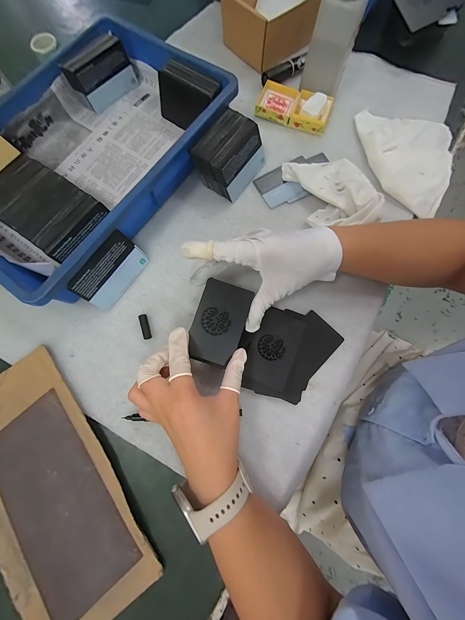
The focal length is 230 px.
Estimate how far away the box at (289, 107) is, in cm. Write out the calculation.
Edge pixels: (259, 97), (328, 117)
Actual size ≈ 11.0 cm
Size in the image = √((328 - 259)² + (117 - 97)²) = 72 px
Distance = focal length · actual size / size in the image = 230 · 11.0 / 72 = 35.1 cm
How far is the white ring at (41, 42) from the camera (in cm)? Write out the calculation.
Edge pixels: (29, 43), (57, 43)
Actual size ≈ 3.9 cm
Size in the image = 57 - 29 = 28 px
Distance = focal length · actual size / size in the image = 230 · 3.9 / 28 = 32.0 cm
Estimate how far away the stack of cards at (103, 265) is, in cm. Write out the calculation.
Edge pixels: (132, 242), (85, 300)
Actual size ≈ 9.1 cm
Size in the image = √((132 - 85)² + (300 - 242)²) = 75 px
Distance = focal length · actual size / size in the image = 230 · 9.1 / 75 = 27.9 cm
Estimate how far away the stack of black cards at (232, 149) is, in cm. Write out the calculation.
Edge pixels: (255, 122), (204, 185)
Actual size ≈ 11.0 cm
Size in the image = √((255 - 204)² + (185 - 122)²) = 81 px
Distance = focal length · actual size / size in the image = 230 · 11.0 / 81 = 31.2 cm
